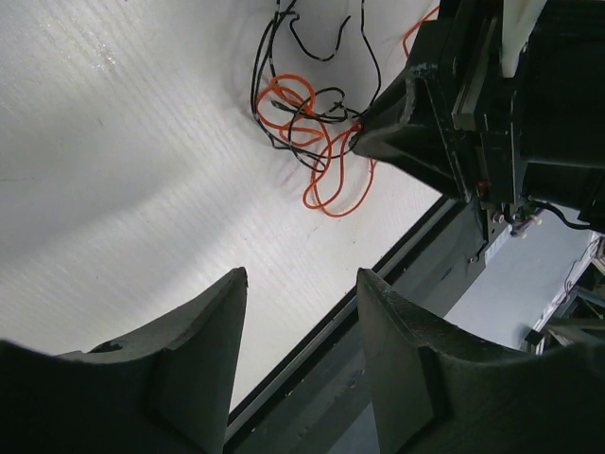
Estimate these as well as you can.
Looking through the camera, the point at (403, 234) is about 328 millimetres away.
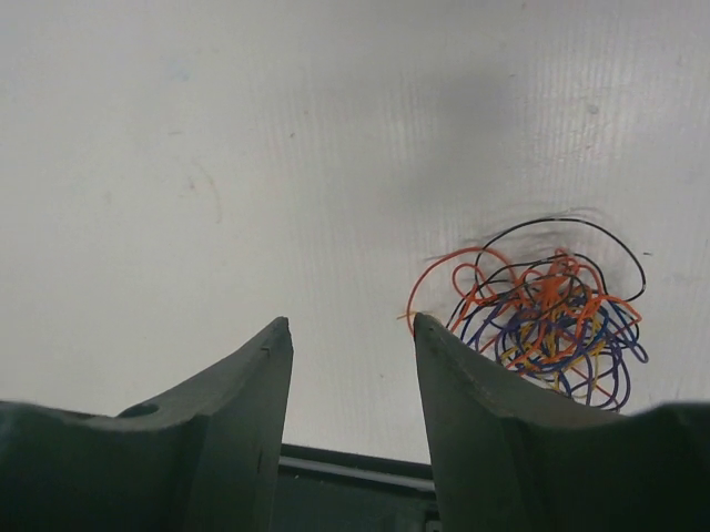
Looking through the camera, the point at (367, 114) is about 247 millimetres away.
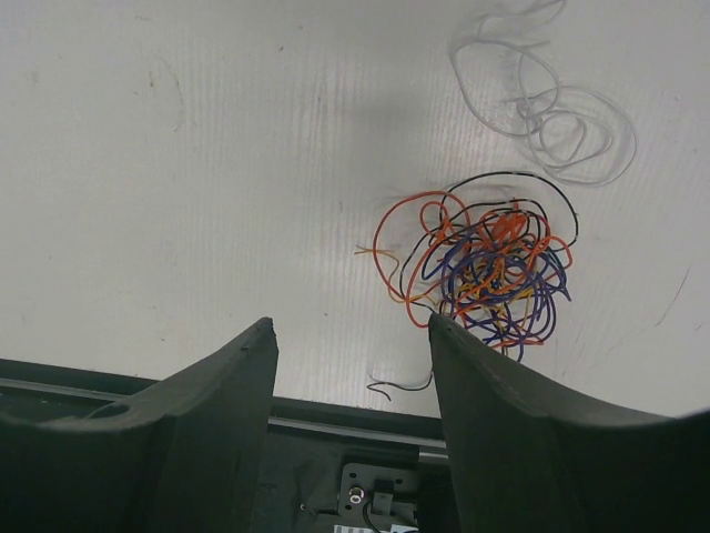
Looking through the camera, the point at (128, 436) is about 53 millimetres away.
